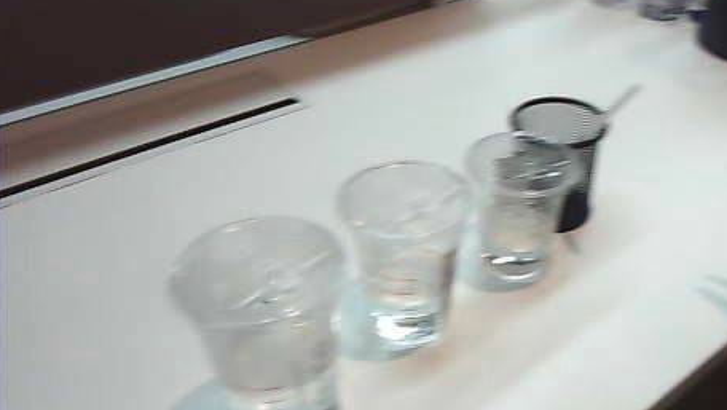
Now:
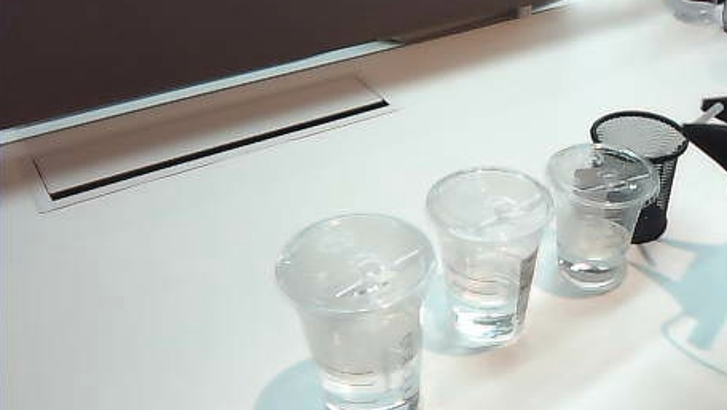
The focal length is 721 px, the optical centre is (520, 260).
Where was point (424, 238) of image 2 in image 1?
[334, 239]
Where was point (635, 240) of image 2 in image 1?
[559, 228]
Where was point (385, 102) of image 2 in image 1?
[293, 100]
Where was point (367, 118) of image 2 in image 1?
[275, 117]
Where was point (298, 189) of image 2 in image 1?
[201, 192]
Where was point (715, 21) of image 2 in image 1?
[630, 5]
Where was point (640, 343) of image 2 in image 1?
[569, 335]
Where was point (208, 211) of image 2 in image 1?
[100, 220]
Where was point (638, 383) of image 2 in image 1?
[569, 376]
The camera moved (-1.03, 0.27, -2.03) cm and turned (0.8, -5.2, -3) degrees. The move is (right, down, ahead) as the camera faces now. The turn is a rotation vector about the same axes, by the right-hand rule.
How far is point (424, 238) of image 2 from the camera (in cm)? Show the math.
Match in image 1: (334, 239)
Lens distortion: small
With the camera's turn undone = (334, 239) rotated by (-0.8, 5.2, 3) degrees = (403, 242)
Disparity in x = 403 − 424 = -21 px
Pixels from centre = 403 − 520 = -117 px
Depth = (focal length × move right − pixels from centre × move ahead) / disparity = (721 × (-1.03) − (-117) × (-2.03)) / (-21) = (-742.63 − 237.51) / (-21) = -980.14 / (-21) = 46.7 cm
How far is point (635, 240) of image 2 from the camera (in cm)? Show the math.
Match in image 1: (559, 228)
Lens distortion: small
With the camera's turn undone = (559, 228) rotated by (-0.8, 5.2, 3) degrees = (626, 242)
Disparity in x = 626 − 635 = -9 px, too small to triangulate
Depth by eye ≈ 70.8 cm
